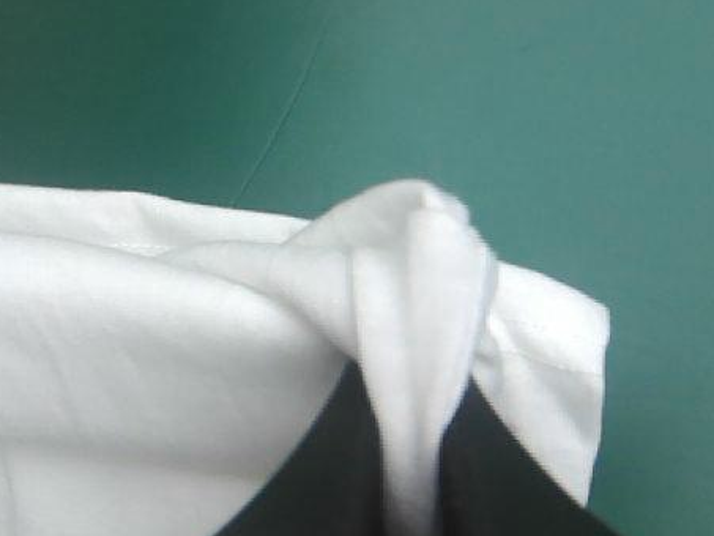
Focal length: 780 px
more remote of pixel x=547, y=360 and pixel x=312, y=33	Pixel x=312, y=33
pixel x=648, y=388 camera distance	7.0 inches
estimated depth of pixel x=320, y=161	7.5 inches
pixel x=98, y=388 camera distance	6.5 inches
